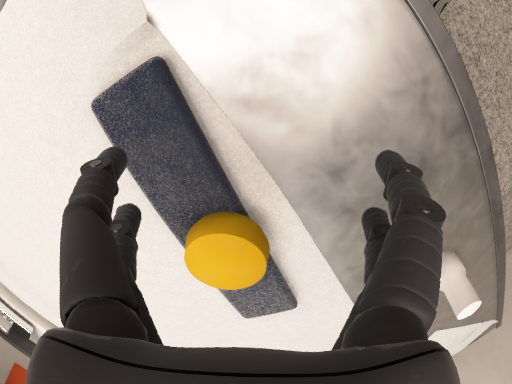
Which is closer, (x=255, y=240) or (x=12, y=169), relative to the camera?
(x=255, y=240)

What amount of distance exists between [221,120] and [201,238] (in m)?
0.145

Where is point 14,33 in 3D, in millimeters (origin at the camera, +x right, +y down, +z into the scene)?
(-375, -246, 214)

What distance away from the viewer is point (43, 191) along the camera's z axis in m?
0.363

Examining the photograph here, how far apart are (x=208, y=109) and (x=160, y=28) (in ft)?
0.384

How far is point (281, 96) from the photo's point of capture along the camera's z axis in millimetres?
283

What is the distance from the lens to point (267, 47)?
25.4cm

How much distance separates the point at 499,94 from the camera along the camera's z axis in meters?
0.891

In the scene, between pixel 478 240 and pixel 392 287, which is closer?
pixel 392 287

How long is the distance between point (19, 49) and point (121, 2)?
0.670 ft

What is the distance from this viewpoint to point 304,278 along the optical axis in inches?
17.42

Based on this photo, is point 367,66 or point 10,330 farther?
point 10,330

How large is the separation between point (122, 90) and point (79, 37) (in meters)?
0.114

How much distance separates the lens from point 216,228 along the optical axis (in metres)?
0.306

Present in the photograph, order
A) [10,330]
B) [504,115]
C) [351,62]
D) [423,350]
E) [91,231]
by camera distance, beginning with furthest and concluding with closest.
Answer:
[504,115]
[10,330]
[351,62]
[91,231]
[423,350]

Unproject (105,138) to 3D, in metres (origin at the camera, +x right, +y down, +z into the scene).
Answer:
(-0.211, -0.075, 0.312)

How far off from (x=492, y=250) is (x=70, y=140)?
880 mm

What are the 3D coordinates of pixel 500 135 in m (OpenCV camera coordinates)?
(1.461, -0.338, 1.011)

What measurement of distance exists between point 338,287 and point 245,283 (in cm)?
22.3

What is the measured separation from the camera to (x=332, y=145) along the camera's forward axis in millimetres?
313

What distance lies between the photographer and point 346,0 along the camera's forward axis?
0.219m

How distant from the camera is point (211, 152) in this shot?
11.97 inches

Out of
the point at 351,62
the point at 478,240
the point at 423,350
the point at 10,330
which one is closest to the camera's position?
the point at 423,350
